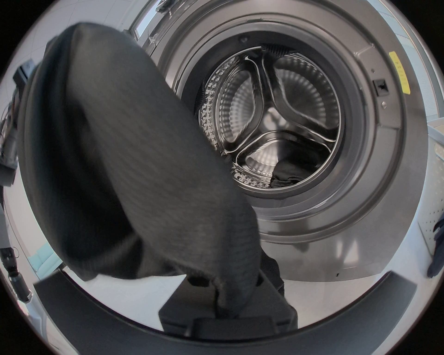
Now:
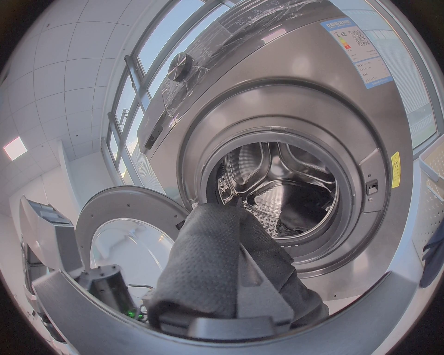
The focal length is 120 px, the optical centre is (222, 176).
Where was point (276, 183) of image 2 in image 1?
[269, 137]
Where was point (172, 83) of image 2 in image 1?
[158, 15]
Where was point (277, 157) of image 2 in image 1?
[272, 108]
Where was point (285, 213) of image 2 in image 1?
[279, 165]
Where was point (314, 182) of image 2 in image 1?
[312, 137]
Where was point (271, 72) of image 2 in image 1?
out of view
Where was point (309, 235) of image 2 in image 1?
[309, 181]
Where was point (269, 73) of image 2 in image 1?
out of view
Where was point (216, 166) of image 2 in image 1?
[191, 81]
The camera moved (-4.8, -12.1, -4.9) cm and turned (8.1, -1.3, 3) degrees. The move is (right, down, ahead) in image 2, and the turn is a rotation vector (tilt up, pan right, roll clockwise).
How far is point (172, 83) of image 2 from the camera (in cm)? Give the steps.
Match in image 1: (158, 15)
Lens distortion: too large to triangulate
Depth ≈ 19.9 cm
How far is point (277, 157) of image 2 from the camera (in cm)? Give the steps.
Match in image 1: (272, 108)
Lens distortion: too large to triangulate
Depth ≈ 42.7 cm
